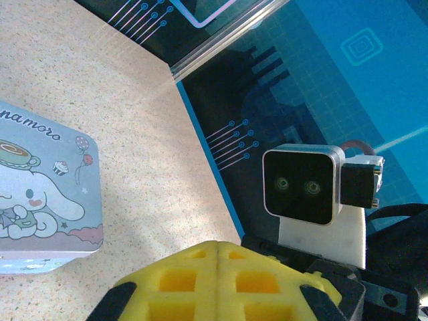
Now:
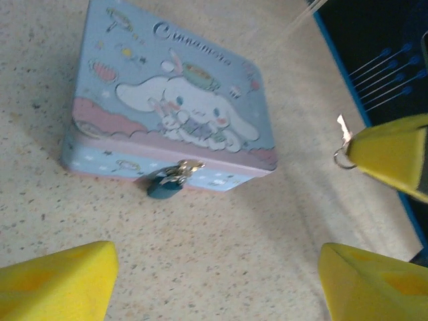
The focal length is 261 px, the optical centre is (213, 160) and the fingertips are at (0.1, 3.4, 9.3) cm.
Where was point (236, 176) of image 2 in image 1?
[53, 259]
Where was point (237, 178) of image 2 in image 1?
[56, 260]
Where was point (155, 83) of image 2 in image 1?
out of view
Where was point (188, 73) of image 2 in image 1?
out of view
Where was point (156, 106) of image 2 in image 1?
out of view
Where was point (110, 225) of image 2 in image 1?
out of view
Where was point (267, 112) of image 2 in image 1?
[99, 187]
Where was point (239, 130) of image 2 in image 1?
[57, 210]
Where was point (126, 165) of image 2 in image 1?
out of view
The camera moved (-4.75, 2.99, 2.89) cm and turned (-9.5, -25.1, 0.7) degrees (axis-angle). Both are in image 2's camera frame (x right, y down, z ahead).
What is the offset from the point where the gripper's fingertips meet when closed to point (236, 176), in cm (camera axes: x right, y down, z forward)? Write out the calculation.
In image 1: (53, 259)
Lens distortion: small
Corrected for the turn = (53, 259) rotated by (9.5, 25.1, -0.7) degrees = (188, 202)
Shift in x = 188 - 236 = -48 px
Pixels from centre = 188 - 213 = -25 px
Depth = (focal length · move right - pixels from centre · move ahead) / shift = (261 · (-4.75) - (-25) · 2.89) / (-48) = (-1239.75 - (-72.25)) / (-48) = -1167.5 / (-48) = 24.3 cm
Right of the camera = (x - centre x) · depth / focal length = (236 - 213) · 24.3 / 261 = 2.1 cm
Down from the camera = (y - centre y) · depth / focal length = (176 - 160) · 24.3 / 261 = 1.5 cm
Offset = (right, down, depth) - fingertips = (2.1, 1.5, 24.3) - (0.1, 3.4, 9.3) = (2.0, -1.9, 15.0) cm
If I closed now, would that point be between the fingertips? no
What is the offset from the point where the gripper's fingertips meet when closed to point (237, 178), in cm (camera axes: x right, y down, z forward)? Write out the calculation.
In image 1: (56, 260)
Lens distortion: small
Corrected for the turn = (56, 260) rotated by (9.5, 25.1, -0.7) degrees = (190, 203)
Shift in x = 190 - 237 = -47 px
Pixels from centre = 190 - 213 = -23 px
Depth = (focal length · move right - pixels from centre · move ahead) / shift = (261 · (-4.75) - (-23) · 2.89) / (-47) = (-1239.75 - (-66.47)) / (-47) = -1173.28 / (-47) = 25.0 cm
Right of the camera = (x - centre x) · depth / focal length = (237 - 213) · 25.0 / 261 = 2.3 cm
Down from the camera = (y - centre y) · depth / focal length = (178 - 160) · 25.0 / 261 = 1.7 cm
Offset = (right, down, depth) - fingertips = (2.3, 1.7, 25.0) - (0.1, 3.4, 9.3) = (2.2, -1.7, 15.7) cm
If I closed now, would that point be between the fingertips? no
